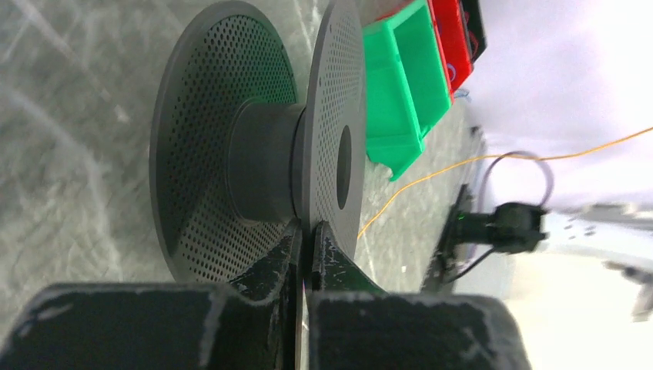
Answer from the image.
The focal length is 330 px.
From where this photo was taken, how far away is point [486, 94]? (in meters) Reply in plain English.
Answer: Estimated at 0.756 metres.
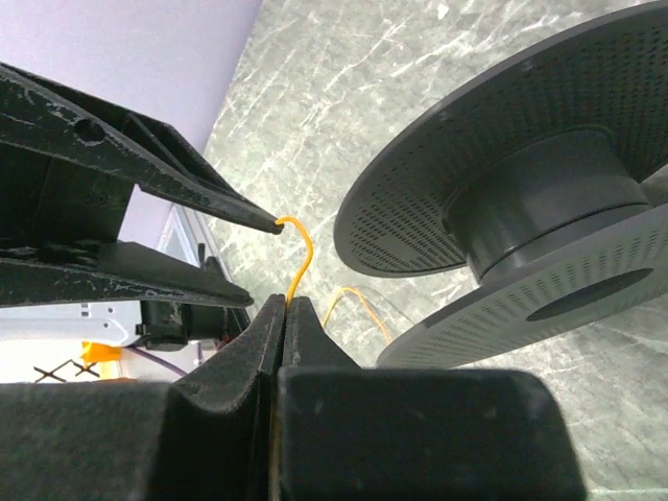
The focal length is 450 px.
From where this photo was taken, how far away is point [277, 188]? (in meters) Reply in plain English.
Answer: Estimated at 0.586 metres.
